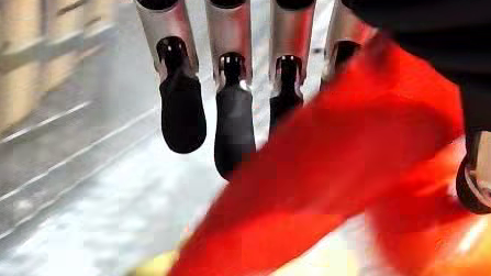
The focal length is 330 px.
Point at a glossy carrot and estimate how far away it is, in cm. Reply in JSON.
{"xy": [385, 119], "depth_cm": 12.3}
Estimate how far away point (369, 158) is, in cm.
13.4
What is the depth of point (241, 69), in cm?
15.3
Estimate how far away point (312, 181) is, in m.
0.14
